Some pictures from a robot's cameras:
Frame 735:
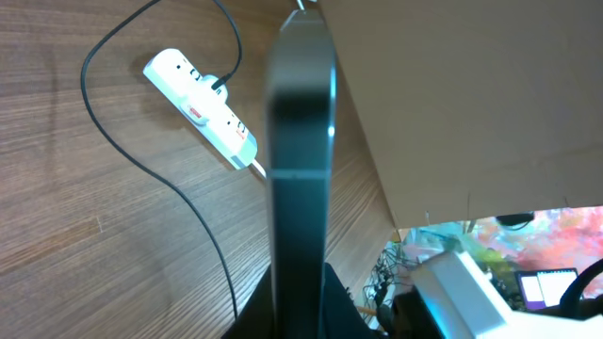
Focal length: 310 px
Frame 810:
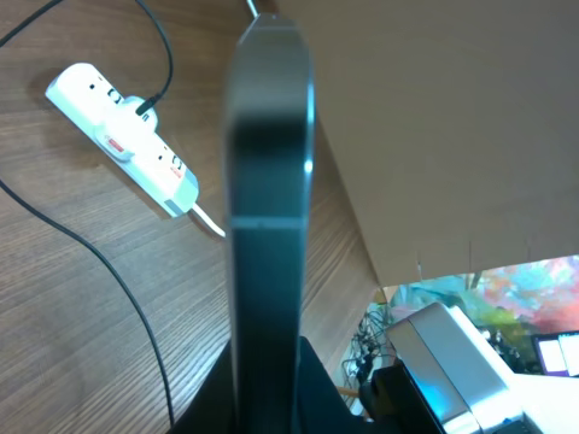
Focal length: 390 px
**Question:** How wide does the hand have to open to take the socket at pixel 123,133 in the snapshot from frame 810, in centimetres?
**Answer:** 7.2 cm

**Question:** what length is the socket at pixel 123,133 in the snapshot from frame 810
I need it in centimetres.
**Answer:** I make the socket at pixel 123,133 in the snapshot from frame 810 about 20.4 cm.

